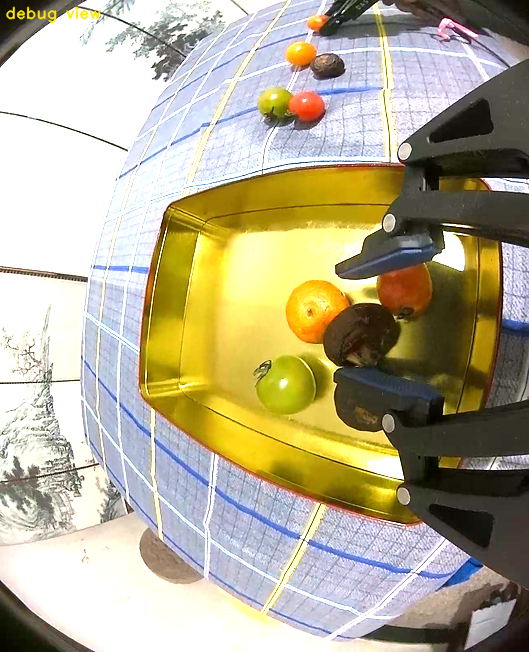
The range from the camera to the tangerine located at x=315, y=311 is 13.5 centimeters.
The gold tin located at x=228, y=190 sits 15.7 centimeters from the camera.
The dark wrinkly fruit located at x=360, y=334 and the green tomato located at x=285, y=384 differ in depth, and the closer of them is the dark wrinkly fruit.
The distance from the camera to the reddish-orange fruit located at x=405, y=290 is 11.2 centimeters.
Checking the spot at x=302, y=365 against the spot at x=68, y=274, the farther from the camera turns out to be the spot at x=68, y=274.
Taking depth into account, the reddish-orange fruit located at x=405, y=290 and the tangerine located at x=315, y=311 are 5.0 centimeters apart.
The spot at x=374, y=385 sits 8.2 centimeters from the camera.
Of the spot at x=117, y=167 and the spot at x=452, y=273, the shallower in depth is the spot at x=452, y=273.
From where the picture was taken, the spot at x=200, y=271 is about 22.4 centimeters away.
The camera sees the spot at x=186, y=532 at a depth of 24.3 centimeters.
